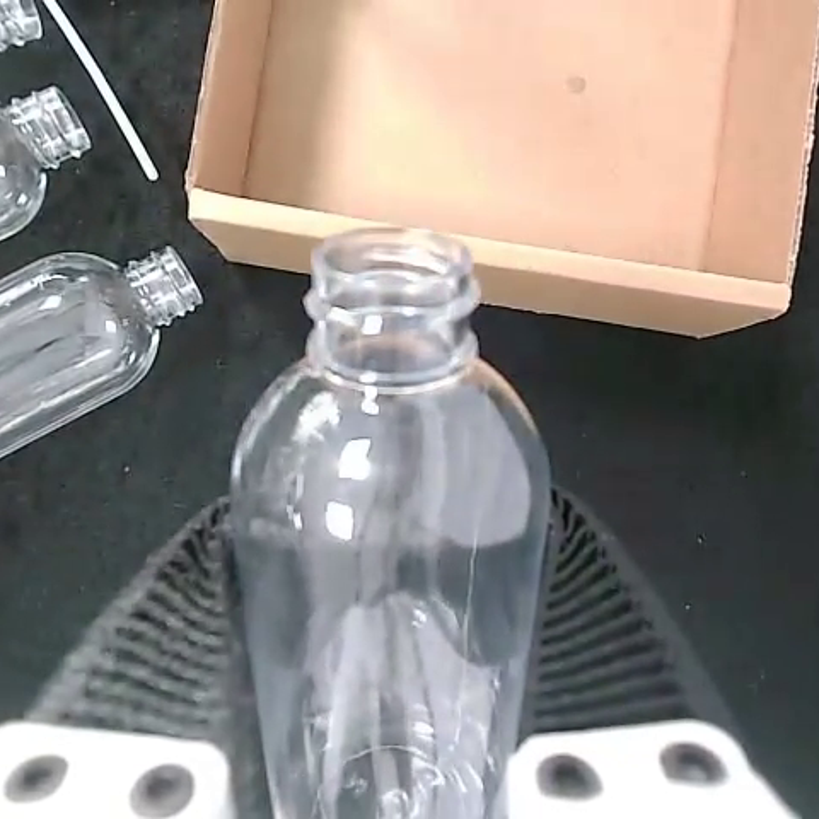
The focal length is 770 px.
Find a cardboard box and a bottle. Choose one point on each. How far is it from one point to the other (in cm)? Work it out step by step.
Cardboard box: pixel (613, 149), depth ~ 24.7 cm
Bottle: pixel (60, 336), depth ~ 21.2 cm
Difference across the image ~ 17.1 cm
Depth difference = 24.7 - 21.2 = 3.5 cm
Distance = sqrt(difference across the image**2 + depth difference**2) = sqrt(17.1**2 + 3.5**2) = 17.5 cm
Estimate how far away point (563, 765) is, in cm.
7.8
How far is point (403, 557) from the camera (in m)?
0.104
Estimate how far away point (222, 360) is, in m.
0.239
